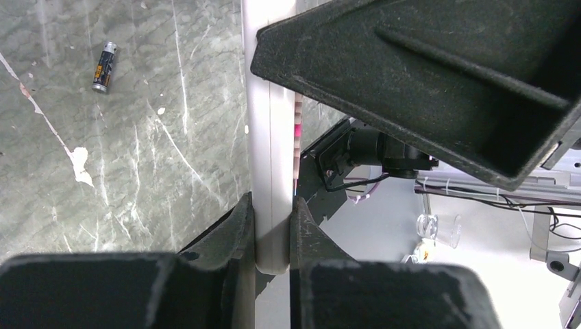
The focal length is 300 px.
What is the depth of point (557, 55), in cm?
7.4
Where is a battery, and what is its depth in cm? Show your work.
Pixel: (103, 71)
Endpoints: (99, 91), (109, 42)
Apparent size = sqrt((109 - 99)^2 + (91 - 42)^2) = 50 px
Physical size ≈ 4.2 cm
Distance from the camera = focal length * physical size / apparent size = 300 * 4.2 / 50 = 25.2 cm
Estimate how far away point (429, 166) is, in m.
0.407
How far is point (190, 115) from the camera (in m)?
0.306
